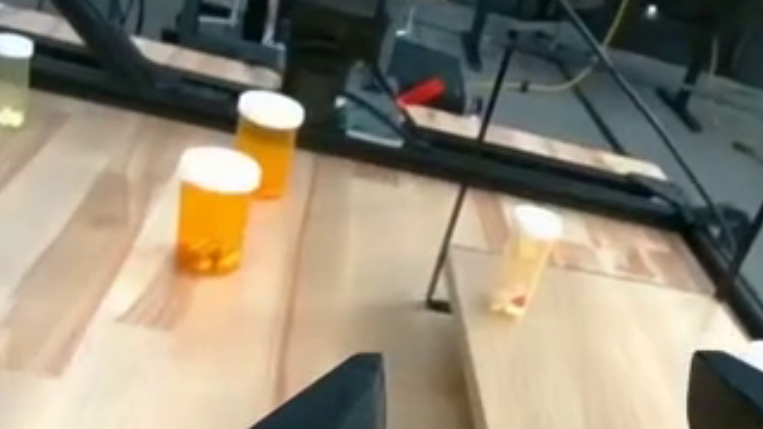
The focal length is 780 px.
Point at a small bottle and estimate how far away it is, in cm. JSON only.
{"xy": [13, 48], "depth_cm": 52.9}
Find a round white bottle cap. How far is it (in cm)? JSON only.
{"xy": [265, 108], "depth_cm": 55.0}
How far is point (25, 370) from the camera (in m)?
0.36
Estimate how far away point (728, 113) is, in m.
5.02
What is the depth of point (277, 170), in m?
0.56
